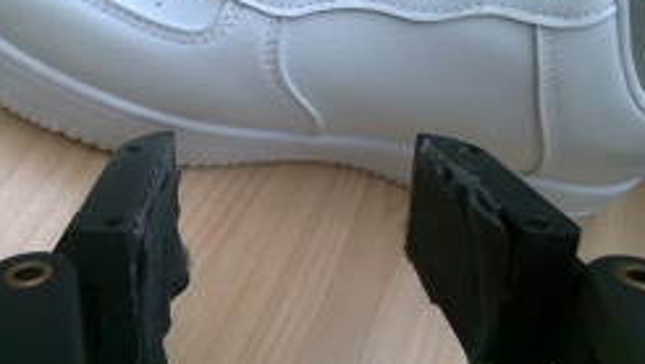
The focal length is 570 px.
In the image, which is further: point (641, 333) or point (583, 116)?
point (583, 116)

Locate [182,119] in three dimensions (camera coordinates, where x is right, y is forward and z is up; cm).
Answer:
(-4.3, 17.1, 1.9)

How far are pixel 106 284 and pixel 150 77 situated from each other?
0.098 m

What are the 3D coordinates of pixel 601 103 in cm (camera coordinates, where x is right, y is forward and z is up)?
(7.8, 17.2, 2.2)

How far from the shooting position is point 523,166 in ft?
0.615

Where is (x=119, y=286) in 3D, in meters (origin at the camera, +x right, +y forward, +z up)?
(-0.027, 0.073, -0.014)

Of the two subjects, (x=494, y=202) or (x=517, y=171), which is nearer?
(x=494, y=202)

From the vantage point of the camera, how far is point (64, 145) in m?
0.180

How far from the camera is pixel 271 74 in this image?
0.162 metres

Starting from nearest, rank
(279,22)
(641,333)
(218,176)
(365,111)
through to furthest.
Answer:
(641,333) < (279,22) < (365,111) < (218,176)

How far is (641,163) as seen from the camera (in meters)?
0.190

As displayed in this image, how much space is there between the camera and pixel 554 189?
198 mm

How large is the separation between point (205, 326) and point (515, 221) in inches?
4.82

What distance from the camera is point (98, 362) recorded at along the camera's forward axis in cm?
7.5

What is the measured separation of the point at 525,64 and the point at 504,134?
0.024 meters

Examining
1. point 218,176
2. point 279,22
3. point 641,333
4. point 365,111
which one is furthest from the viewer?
point 218,176

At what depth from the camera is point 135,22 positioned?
0.149m

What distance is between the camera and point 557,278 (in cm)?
8.0

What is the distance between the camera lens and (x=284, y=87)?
6.52 inches

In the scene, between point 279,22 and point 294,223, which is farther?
point 294,223

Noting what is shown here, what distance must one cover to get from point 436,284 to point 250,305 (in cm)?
9.9

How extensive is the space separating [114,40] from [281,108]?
0.053m

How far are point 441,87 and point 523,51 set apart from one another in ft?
0.074
